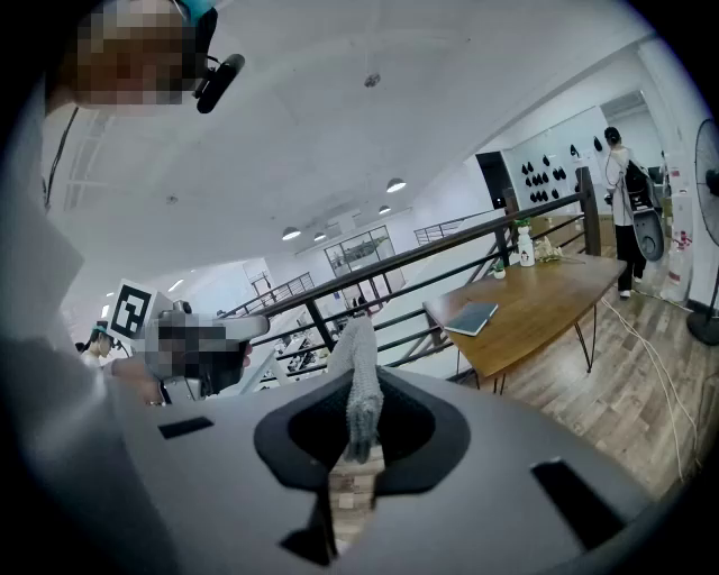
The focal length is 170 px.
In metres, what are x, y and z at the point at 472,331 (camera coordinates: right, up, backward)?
(0.381, -0.161, -0.528)

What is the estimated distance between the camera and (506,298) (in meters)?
0.612

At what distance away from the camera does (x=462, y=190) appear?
11.829 ft

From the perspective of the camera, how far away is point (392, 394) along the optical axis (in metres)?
0.077

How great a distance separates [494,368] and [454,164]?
445.3cm

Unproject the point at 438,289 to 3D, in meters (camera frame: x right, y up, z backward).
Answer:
(1.220, -0.051, -2.631)

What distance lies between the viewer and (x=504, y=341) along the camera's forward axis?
425 mm

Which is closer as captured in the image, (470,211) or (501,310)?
(501,310)

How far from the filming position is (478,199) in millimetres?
3277

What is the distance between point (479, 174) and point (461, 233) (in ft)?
12.175

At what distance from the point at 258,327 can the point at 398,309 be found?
263.6 cm

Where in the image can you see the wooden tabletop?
[551,304]

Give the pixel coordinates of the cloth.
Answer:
[360, 376]

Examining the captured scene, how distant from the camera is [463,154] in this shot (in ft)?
8.693

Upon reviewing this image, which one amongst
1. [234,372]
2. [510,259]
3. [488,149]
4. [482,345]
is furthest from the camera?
[488,149]

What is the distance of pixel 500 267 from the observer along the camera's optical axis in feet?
2.523

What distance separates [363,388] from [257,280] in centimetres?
673.7

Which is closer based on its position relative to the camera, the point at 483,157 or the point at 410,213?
the point at 483,157

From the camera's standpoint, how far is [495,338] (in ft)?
1.497

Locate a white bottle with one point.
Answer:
[525,246]
